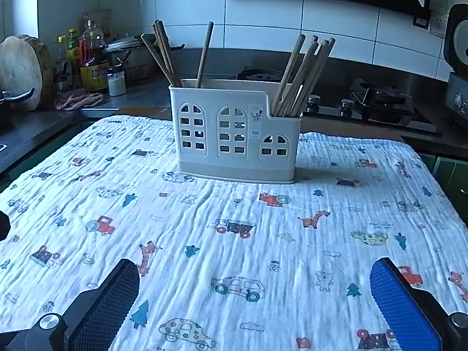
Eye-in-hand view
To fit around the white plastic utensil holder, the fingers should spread 0.187 m.
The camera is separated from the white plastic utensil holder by 0.413 m.
